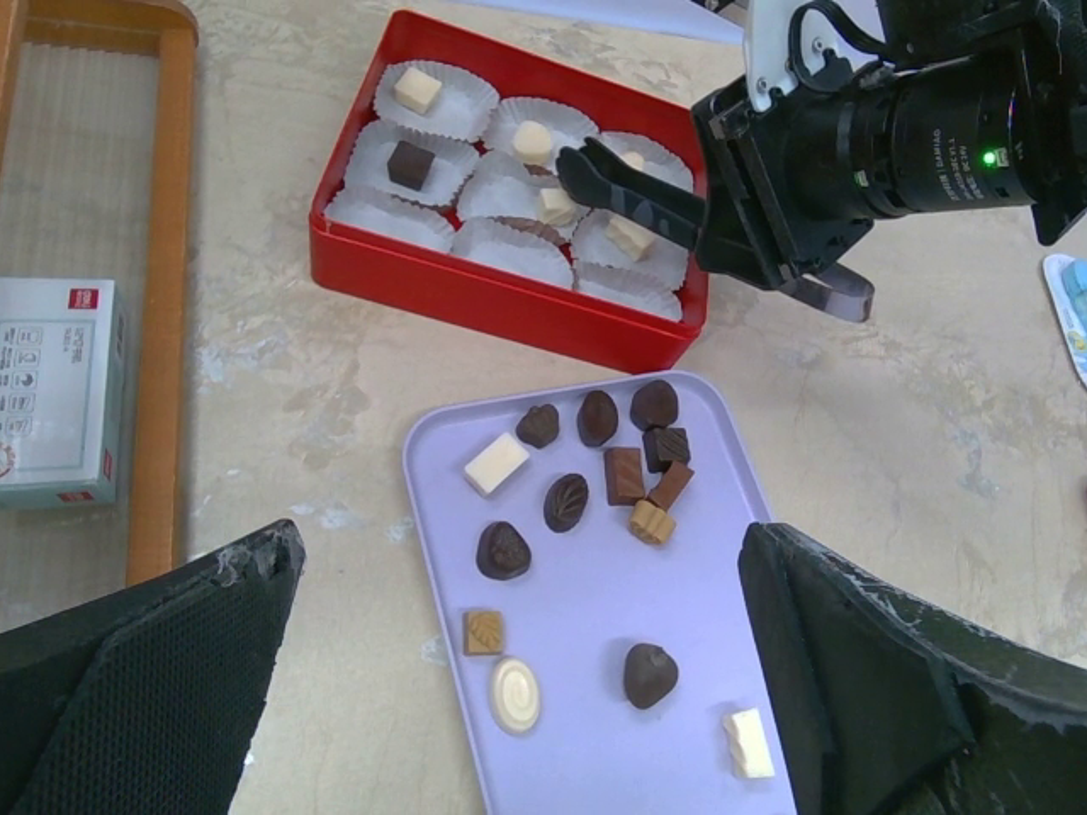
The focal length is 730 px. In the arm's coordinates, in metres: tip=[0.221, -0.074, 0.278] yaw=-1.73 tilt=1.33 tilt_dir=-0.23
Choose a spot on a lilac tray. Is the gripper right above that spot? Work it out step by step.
Lilac tray: at (610, 593)
Going straight down, the gripper lands at: (419, 696)
Error right in the image ≈ 0.105 m
Error up in the image ≈ 0.060 m
Image right, in the arm's axes = (cos(yaw), sin(yaw)) = (cos(-1.73), sin(-1.73)) = (-0.159, -0.987)
Image up, in the arm's axes = (-sin(yaw), cos(yaw)) = (0.987, -0.159)
Move = error right * image right + error up * image up = 0.105 * (-0.159, -0.987) + 0.060 * (0.987, -0.159) = (0.043, -0.113) m
Goal = tip + move = (0.221, -0.074) + (0.043, -0.113) = (0.264, -0.187) m
Distance to move = sqrt(0.043^2 + (-0.113)^2) = 0.121 m
Lined up (within 0.02 m)? 0.121 >= 0.02, so no
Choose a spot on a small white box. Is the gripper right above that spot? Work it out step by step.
Small white box: at (36, 462)
Going straight down, the gripper lands at: (419, 696)
Error right in the image ≈ -0.183 m
Error up in the image ≈ 0.086 m
Image right, in the arm's axes = (cos(yaw), sin(yaw)) = (cos(-1.73), sin(-1.73)) = (-0.159, -0.987)
Image up, in the arm's axes = (-sin(yaw), cos(yaw)) = (0.987, -0.159)
Move = error right * image right + error up * image up = -0.183 * (-0.159, -0.987) + 0.086 * (0.987, -0.159) = (0.114, 0.167) m
Goal = tip + move = (0.221, -0.074) + (0.114, 0.167) = (0.335, 0.093) m
Distance to move = sqrt(0.114^2 + 0.167^2) = 0.202 m
Lined up (within 0.02 m)? 0.202 >= 0.02, so no
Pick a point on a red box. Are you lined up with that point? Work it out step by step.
Red box: at (371, 267)
Going straight down, the gripper lands at: (419, 696)
Error right in the image ≈ -0.055 m
Error up in the image ≈ 0.235 m
Image right, in the arm's axes = (cos(yaw), sin(yaw)) = (cos(-1.73), sin(-1.73)) = (-0.159, -0.987)
Image up, in the arm's axes = (-sin(yaw), cos(yaw)) = (0.987, -0.159)
Move = error right * image right + error up * image up = -0.055 * (-0.159, -0.987) + 0.235 * (0.987, -0.159) = (0.241, 0.017) m
Goal = tip + move = (0.221, -0.074) + (0.241, 0.017) = (0.462, -0.057) m
Distance to move = sqrt(0.241^2 + 0.017^2) = 0.242 m
Lined up (within 0.02 m)? 0.242 >= 0.02, so no
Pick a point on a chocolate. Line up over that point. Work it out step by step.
Chocolate: at (501, 556)
Going straight down, the gripper lands at: (419, 696)
Error right in the image ≈ 0.037 m
Error up in the image ≈ 0.073 m
Image right, in the arm's axes = (cos(yaw), sin(yaw)) = (cos(-1.73), sin(-1.73)) = (-0.159, -0.987)
Image up, in the arm's axes = (-sin(yaw), cos(yaw)) = (0.987, -0.159)
Move = error right * image right + error up * image up = 0.037 * (-0.159, -0.987) + 0.073 * (0.987, -0.159) = (0.066, -0.048) m
Goal = tip + move = (0.221, -0.074) + (0.066, -0.048) = (0.287, -0.122) m
Distance to move = sqrt(0.066^2 + (-0.048)^2) = 0.082 m
Already lined up (within 0.02 m)? 0.082 >= 0.02, so no
